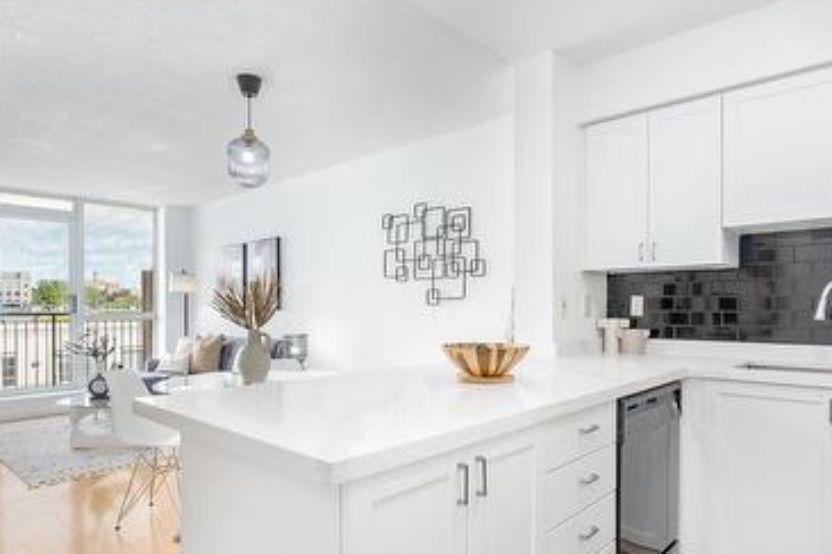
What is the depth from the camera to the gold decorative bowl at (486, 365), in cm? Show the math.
Edges: (442, 349), (529, 349)
Physical span parallel to the image plane ≈ 29.3 cm
Apparent span = 529 - 442 = 87 px
Focal length ≈ 540 px
Distance = focal length · physical span / apparent span = 540 · 29.3 / 87 = 181.9 cm
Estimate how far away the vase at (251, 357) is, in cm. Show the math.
Edges: (255, 329), (252, 384)
Physical span parallel to the image plane ≈ 24.6 cm
Apparent span = √((255 - 252)² + (384 - 329)²) = 55 px
Distance = focal length · physical span / apparent span = 540 · 24.6 / 55 = 241.5 cm
